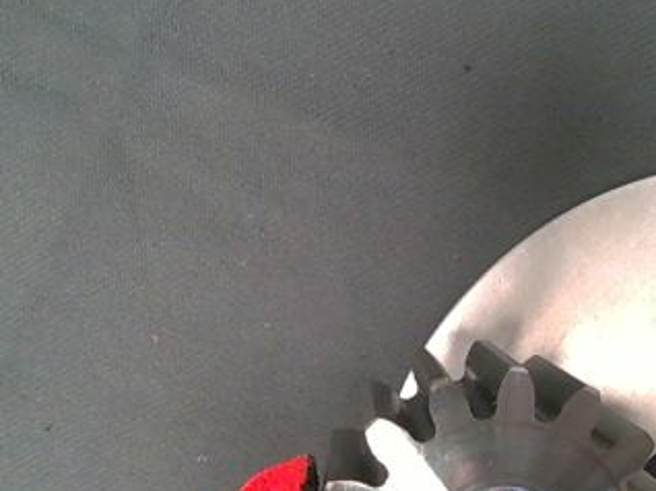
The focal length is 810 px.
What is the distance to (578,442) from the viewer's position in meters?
0.087

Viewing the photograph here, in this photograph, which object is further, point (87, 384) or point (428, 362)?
point (87, 384)

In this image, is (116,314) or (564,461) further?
(116,314)

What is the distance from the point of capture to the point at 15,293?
152mm

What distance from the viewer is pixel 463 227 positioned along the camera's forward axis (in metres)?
0.143

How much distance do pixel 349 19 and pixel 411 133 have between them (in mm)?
23

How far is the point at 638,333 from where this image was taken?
13.2cm

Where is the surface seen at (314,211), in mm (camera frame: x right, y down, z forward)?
(-2, -6, 146)

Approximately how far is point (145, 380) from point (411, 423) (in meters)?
0.072

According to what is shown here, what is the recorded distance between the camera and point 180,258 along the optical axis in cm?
14.9

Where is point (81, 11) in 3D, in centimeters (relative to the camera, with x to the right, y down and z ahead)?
(-4.3, -4.1, 15.0)

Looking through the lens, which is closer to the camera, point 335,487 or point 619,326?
point 335,487

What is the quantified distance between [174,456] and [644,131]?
10.4cm

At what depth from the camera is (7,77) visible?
0.498 ft

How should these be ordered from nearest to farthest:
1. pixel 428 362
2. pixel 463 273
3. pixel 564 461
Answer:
pixel 564 461 < pixel 428 362 < pixel 463 273

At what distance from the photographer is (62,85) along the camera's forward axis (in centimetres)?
15.1

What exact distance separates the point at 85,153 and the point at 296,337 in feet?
0.165

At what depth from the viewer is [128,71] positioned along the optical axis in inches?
5.88

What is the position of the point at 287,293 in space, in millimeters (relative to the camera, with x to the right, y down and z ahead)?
(-7, 9, 146)

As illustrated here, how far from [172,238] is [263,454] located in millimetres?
43

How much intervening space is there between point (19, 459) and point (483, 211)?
0.097m

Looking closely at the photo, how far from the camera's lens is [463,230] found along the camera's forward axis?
143 mm

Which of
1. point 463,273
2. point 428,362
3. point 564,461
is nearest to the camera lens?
point 564,461
